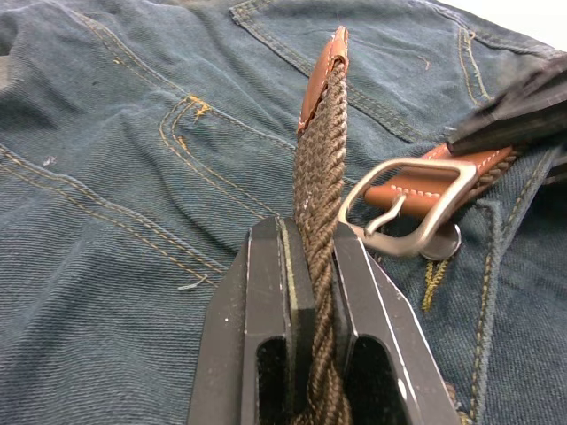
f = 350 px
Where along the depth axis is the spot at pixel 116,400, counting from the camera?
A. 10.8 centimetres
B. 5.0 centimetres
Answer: A. 10.8 centimetres
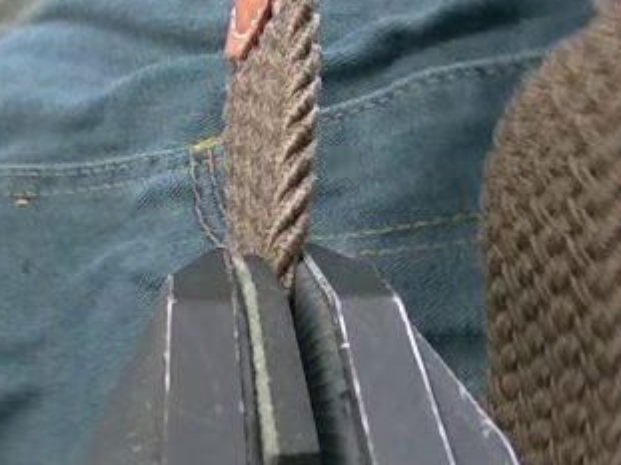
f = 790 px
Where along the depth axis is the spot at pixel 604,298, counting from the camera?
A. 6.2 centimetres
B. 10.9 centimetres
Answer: B. 10.9 centimetres
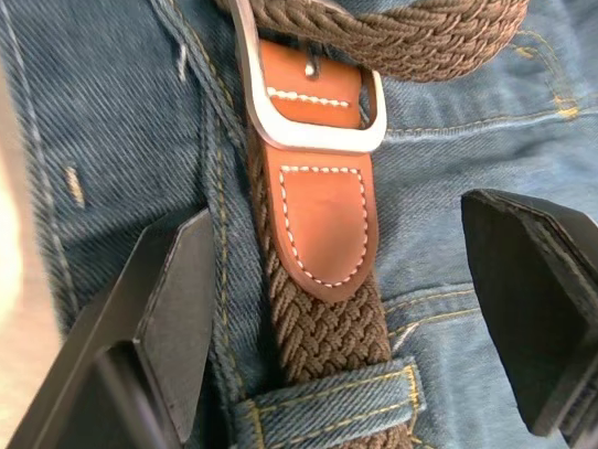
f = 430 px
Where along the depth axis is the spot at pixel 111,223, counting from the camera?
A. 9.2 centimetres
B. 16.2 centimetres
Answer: A. 9.2 centimetres
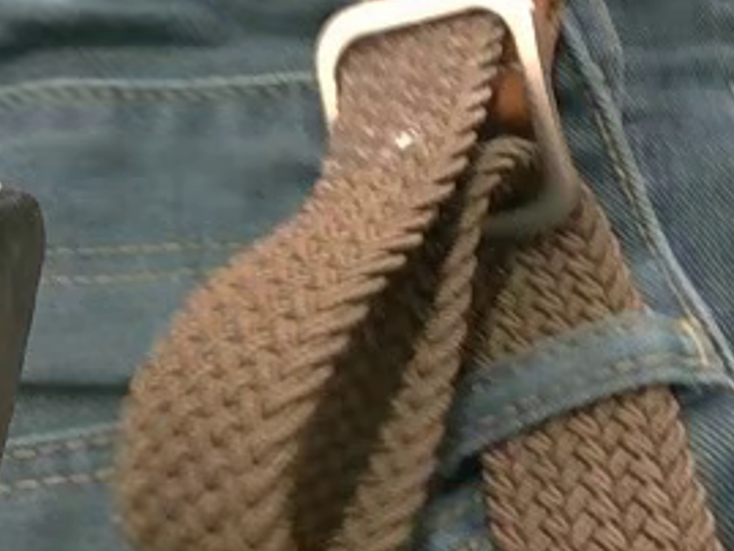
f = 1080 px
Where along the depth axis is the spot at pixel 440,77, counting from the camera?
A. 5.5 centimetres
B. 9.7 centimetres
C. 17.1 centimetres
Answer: C. 17.1 centimetres
